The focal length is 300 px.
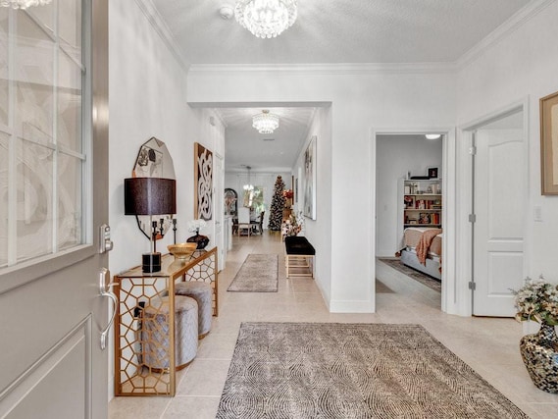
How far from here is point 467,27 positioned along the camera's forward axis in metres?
2.83

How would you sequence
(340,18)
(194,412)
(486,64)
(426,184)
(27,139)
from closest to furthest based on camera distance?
(27,139) → (194,412) → (340,18) → (486,64) → (426,184)

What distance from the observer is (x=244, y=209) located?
1121cm

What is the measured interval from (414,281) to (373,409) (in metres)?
3.60

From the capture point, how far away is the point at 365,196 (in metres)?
3.52

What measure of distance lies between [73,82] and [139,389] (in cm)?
196

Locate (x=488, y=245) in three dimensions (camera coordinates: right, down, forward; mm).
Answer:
(2299, 398, 3444)

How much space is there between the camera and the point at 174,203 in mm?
2101

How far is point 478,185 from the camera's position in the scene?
3.43 metres

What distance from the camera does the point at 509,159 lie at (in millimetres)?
3421

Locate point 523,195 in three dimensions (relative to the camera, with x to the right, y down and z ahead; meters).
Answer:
(2.68, -0.15, 3.46)

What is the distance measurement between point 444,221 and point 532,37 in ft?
6.09

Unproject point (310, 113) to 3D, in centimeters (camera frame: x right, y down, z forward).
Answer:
(52, -163, 519)

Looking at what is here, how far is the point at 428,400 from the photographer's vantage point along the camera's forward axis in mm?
1972

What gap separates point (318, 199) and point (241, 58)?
2.27m

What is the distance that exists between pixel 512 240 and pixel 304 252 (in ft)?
8.70

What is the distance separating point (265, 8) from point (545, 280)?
283 centimetres

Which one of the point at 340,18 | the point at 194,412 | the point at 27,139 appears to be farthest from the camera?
the point at 340,18

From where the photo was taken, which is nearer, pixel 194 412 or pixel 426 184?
pixel 194 412

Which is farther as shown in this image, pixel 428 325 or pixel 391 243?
pixel 391 243

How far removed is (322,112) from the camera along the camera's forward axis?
4239 millimetres

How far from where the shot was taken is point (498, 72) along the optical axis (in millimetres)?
2920

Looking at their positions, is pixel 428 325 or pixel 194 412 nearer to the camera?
pixel 194 412
